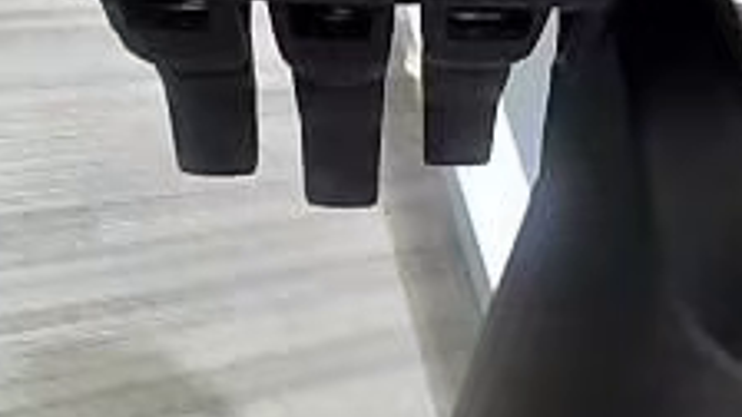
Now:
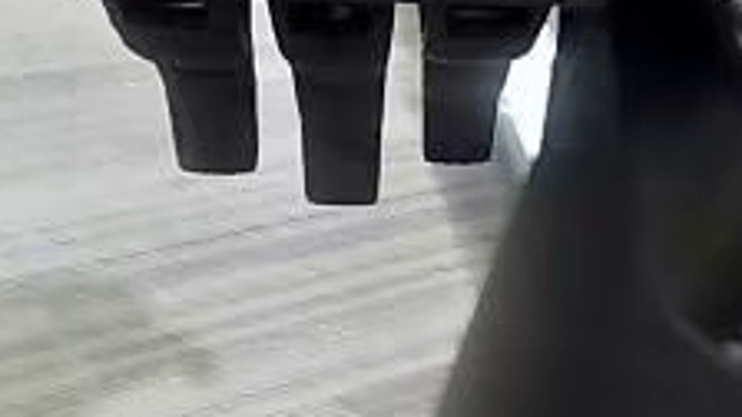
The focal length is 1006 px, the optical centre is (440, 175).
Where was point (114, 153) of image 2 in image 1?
out of view
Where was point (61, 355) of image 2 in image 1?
out of view
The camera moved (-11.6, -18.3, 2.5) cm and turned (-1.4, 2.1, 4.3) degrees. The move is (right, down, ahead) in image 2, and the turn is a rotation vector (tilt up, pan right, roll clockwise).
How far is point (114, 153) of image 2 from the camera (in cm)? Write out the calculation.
Same point in image 1: out of view, so can't triangulate
Depth ≈ 61.8 cm
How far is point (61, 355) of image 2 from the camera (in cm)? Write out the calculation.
Same point in image 1: out of view, so can't triangulate
Depth ≈ 57.7 cm
